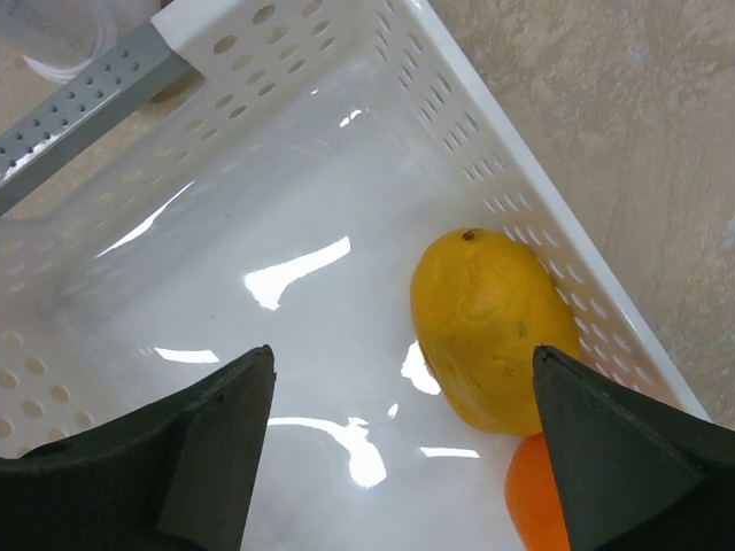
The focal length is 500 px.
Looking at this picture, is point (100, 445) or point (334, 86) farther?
point (334, 86)

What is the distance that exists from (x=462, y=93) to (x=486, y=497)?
0.194 meters

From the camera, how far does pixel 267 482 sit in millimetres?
245

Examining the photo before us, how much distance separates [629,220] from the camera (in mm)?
226

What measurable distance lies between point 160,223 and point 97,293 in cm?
4.4

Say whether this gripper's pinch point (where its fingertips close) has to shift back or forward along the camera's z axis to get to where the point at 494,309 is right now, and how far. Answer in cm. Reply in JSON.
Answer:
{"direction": "forward", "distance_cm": 2.1}

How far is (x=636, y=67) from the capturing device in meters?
0.217

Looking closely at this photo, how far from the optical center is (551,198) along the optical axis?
143 millimetres

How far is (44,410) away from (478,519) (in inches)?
7.87

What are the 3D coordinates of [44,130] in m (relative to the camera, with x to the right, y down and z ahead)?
(-0.090, -0.040, 0.146)

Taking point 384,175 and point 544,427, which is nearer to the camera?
point 544,427

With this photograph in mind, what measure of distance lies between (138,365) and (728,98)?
0.302 metres

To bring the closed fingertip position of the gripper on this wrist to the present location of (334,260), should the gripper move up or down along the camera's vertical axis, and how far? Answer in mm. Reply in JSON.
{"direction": "up", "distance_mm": 35}

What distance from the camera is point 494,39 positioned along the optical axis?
0.716 feet

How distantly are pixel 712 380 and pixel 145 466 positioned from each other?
0.852 ft

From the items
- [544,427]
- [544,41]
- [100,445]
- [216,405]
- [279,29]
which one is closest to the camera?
[100,445]

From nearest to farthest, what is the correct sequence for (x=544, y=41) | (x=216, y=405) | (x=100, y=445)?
(x=100, y=445) → (x=216, y=405) → (x=544, y=41)

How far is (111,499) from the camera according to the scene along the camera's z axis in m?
0.072

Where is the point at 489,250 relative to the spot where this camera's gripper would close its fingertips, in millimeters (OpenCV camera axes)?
(33, -37, 29)

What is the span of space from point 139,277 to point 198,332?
0.036 meters

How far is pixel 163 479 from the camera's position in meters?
0.087

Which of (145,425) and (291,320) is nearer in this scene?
(145,425)

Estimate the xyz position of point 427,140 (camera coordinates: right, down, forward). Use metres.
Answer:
(0.027, -0.060, 0.220)

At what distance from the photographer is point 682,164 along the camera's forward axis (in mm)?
222

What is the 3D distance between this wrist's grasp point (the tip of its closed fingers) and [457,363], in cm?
3.6

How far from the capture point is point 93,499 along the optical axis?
0.224 ft

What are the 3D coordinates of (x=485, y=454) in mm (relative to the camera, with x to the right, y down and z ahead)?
(58, 88, 240)
